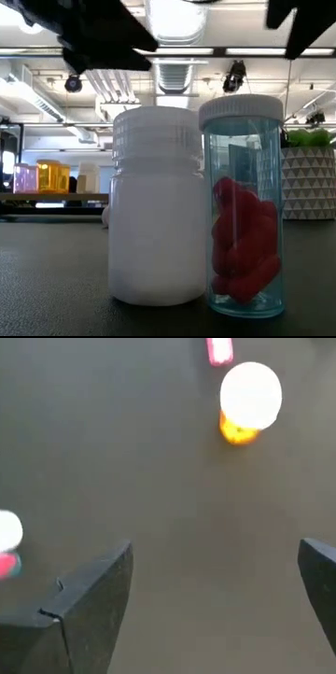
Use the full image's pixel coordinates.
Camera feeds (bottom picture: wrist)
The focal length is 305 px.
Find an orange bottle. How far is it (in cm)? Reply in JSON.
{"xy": [250, 399], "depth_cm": 22.2}
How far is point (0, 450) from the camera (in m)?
0.291
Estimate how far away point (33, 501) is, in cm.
28.6
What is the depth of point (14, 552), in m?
0.282
